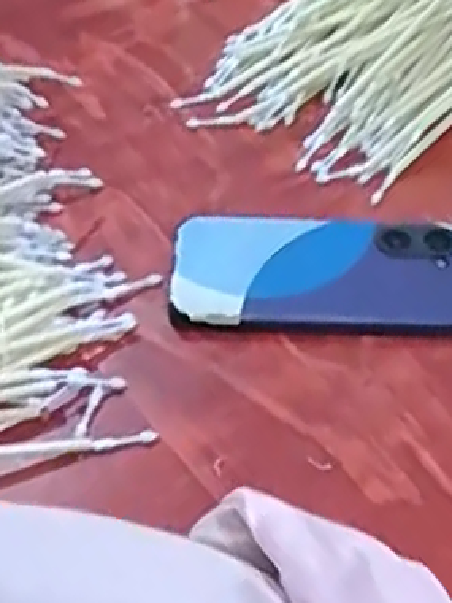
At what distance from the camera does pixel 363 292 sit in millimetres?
489

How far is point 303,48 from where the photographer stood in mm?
620

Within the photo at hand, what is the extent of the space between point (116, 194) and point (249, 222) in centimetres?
9.0

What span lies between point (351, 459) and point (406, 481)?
2.8 cm

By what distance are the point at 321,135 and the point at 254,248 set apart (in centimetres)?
11.6

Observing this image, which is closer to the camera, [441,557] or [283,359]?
[441,557]

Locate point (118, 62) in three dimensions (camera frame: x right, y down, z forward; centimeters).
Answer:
(-7.7, -17.0, 64.3)

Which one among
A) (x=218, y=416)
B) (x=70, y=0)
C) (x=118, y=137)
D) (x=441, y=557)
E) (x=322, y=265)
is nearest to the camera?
(x=441, y=557)

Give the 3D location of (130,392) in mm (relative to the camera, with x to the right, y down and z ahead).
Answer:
(-48, 46, 455)

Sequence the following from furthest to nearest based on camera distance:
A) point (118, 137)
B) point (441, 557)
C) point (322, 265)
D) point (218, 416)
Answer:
point (118, 137), point (322, 265), point (218, 416), point (441, 557)

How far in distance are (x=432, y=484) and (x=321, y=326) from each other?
0.107 metres

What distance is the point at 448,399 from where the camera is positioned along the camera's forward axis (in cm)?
45.1

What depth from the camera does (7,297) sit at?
0.459m

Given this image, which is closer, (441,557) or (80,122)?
(441,557)

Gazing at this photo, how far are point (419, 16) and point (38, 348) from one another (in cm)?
34.7

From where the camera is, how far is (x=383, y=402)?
450 millimetres

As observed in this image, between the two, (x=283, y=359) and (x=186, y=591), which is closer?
(x=186, y=591)

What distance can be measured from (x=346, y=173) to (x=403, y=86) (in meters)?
0.079

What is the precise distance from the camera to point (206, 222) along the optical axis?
0.515 meters

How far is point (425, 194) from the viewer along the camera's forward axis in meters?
0.558

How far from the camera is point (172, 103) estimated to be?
2.012 feet

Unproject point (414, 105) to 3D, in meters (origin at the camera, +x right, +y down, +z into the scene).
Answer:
(0.123, -0.128, 0.586)

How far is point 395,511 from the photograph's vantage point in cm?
40.6
